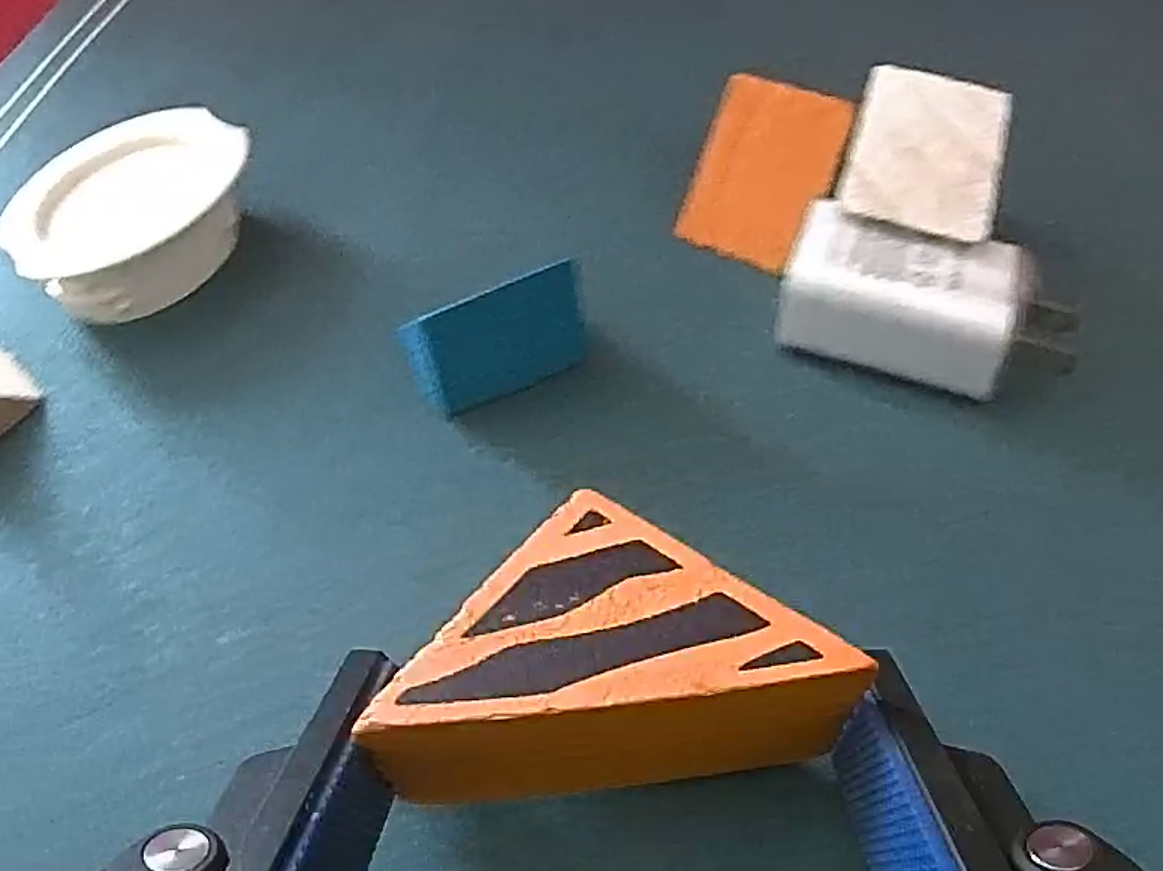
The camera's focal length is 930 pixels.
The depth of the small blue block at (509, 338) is 16.4 cm.
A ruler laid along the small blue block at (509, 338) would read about 3.2 cm.
